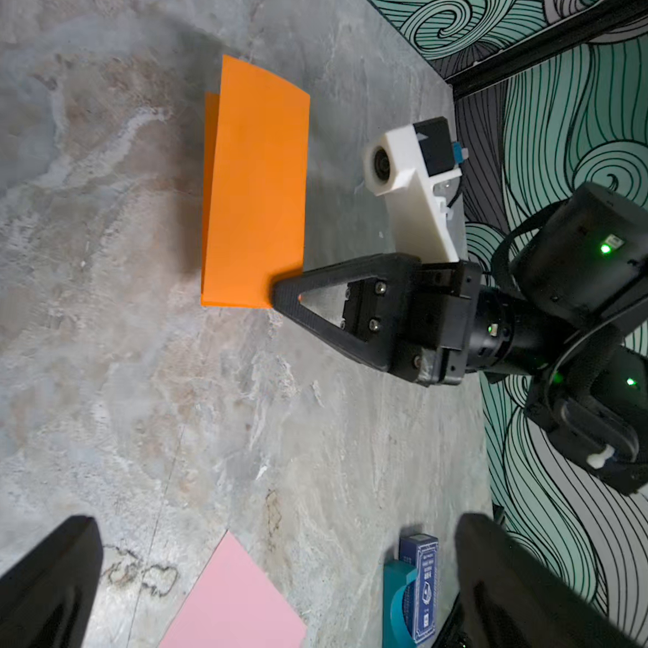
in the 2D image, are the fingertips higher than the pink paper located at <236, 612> Yes
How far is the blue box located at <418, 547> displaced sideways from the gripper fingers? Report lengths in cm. Right 14.8 cm
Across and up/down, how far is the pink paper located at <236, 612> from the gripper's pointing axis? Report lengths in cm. Left 2.5 cm, down 17.4 cm
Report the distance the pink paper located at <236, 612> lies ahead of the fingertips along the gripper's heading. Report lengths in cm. About 7.1 cm
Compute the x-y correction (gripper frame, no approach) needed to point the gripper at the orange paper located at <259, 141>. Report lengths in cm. Left 1.0 cm, up 7.8 cm
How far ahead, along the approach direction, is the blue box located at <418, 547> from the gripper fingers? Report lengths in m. About 0.185 m
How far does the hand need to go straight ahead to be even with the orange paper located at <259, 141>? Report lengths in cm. About 17.3 cm
